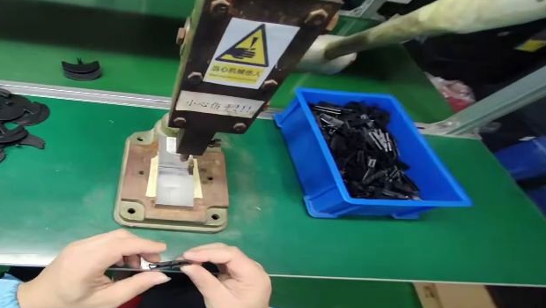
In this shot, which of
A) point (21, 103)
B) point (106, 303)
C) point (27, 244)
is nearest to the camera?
point (106, 303)

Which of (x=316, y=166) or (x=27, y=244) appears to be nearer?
(x=27, y=244)

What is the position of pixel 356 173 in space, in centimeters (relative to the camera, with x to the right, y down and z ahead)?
(14.1, 5.3, 62.4)

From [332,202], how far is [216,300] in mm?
313

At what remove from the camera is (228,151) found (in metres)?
0.54

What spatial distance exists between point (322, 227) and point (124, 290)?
378mm

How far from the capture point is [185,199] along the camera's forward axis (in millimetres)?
357

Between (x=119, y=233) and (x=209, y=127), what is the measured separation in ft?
0.54

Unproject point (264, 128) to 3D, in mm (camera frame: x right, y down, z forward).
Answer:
(-22, -69, 640)

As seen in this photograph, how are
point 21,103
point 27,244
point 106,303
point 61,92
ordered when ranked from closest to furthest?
point 106,303 → point 27,244 → point 21,103 → point 61,92

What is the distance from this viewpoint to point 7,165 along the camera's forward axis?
32.4cm

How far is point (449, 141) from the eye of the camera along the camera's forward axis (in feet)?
3.21

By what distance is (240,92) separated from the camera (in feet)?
0.82

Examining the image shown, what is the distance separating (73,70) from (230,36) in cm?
51.4

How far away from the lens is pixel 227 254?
271mm

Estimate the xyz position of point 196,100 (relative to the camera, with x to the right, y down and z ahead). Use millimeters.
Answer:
(-63, -62, 251)

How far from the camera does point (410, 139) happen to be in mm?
690

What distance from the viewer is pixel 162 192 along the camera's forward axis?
0.35 metres

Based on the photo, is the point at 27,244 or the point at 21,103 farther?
the point at 21,103

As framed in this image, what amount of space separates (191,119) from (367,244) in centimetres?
45.1

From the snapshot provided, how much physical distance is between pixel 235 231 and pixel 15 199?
337 millimetres

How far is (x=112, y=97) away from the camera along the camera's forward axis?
517mm

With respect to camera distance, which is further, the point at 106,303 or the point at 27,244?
the point at 27,244
